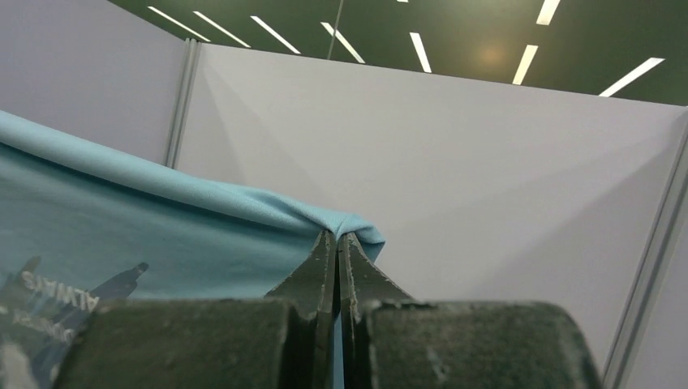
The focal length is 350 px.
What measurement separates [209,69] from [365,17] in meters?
1.23

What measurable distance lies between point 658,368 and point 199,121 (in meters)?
1.19

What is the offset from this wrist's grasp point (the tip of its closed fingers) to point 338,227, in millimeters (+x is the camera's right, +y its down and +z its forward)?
(0, -4, -7)

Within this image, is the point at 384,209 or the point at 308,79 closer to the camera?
the point at 384,209

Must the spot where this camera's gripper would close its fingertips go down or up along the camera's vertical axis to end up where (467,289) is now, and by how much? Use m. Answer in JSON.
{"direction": "down", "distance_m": 0.191}

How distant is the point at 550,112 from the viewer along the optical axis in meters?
0.72

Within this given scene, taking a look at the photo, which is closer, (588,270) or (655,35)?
(588,270)

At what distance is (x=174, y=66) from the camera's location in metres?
1.03

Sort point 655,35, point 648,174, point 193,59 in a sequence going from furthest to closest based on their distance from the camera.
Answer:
point 655,35 > point 193,59 > point 648,174

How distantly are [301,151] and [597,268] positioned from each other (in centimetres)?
70.1

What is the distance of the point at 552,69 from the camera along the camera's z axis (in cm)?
196.5

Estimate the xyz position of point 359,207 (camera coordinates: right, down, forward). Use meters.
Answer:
(0.041, 0.029, 0.860)

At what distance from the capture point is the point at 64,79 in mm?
818

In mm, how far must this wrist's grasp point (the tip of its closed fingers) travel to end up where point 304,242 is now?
24

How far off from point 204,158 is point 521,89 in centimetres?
84.6

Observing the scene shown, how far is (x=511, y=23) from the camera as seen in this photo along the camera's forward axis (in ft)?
6.09

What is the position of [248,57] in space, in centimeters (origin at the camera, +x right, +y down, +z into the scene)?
(-26.1, -38.5, 97.5)

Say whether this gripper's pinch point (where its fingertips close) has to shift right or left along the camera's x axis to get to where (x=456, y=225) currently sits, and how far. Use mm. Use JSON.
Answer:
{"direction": "right", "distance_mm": 256}

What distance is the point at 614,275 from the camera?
675 millimetres

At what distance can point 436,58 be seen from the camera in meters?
2.15

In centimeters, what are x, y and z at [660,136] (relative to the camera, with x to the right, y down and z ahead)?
(59.8, -11.1, 65.2)

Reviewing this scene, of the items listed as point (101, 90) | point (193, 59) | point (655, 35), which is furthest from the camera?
point (655, 35)

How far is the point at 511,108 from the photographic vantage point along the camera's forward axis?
742 millimetres

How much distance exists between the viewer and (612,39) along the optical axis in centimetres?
178.0

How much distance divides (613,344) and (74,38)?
1336 millimetres

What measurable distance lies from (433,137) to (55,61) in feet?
2.90

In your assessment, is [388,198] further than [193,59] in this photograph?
No
